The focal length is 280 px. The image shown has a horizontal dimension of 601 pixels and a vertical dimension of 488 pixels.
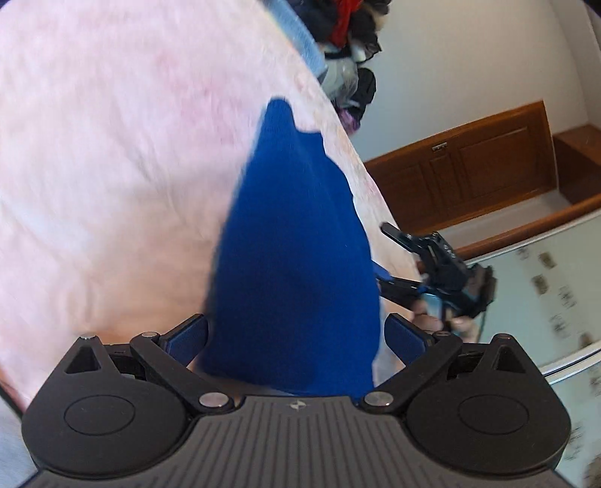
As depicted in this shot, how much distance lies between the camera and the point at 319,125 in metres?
0.428

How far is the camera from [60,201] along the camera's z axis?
0.088m

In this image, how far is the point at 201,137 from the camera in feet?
0.591

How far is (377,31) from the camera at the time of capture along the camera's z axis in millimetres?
1545

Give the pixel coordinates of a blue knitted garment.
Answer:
[296,244]

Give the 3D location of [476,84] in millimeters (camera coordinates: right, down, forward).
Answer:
(1382, -1273, 1584)

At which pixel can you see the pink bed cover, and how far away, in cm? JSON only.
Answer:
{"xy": [112, 149], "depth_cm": 11.6}

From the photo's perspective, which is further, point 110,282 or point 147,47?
point 147,47

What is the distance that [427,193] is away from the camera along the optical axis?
2309 mm

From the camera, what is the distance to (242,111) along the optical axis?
236mm

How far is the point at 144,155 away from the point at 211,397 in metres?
0.131

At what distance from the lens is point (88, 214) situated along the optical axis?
100 mm

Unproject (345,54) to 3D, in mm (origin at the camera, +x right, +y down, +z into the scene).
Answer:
(284, -1172, 1400)

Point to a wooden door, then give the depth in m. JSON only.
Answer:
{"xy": [469, 169], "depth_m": 2.047}

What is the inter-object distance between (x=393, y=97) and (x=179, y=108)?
217.0cm

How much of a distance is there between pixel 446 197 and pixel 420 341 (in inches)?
101.91

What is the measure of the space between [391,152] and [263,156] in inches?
86.94

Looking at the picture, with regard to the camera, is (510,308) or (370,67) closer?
(510,308)

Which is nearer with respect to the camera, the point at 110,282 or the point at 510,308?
the point at 110,282

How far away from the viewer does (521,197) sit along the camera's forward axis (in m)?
2.040
